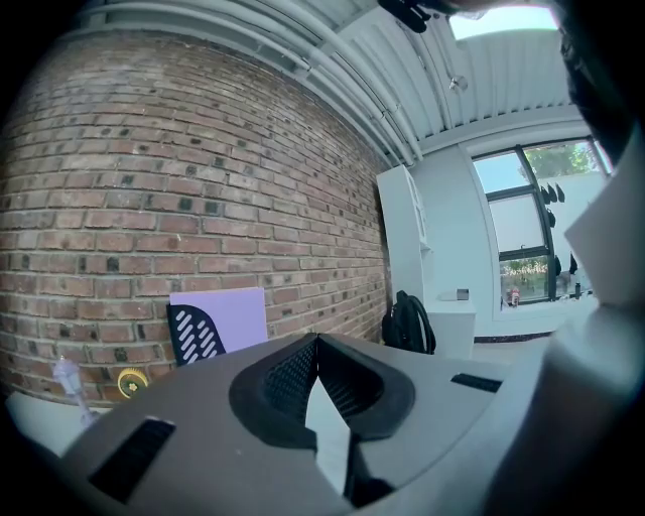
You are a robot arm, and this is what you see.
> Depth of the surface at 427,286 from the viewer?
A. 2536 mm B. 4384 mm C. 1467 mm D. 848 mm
C
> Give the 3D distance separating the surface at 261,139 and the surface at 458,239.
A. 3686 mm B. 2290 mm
B
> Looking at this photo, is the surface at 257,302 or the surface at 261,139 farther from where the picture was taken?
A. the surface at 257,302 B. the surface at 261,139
B
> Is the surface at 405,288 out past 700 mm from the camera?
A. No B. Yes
B
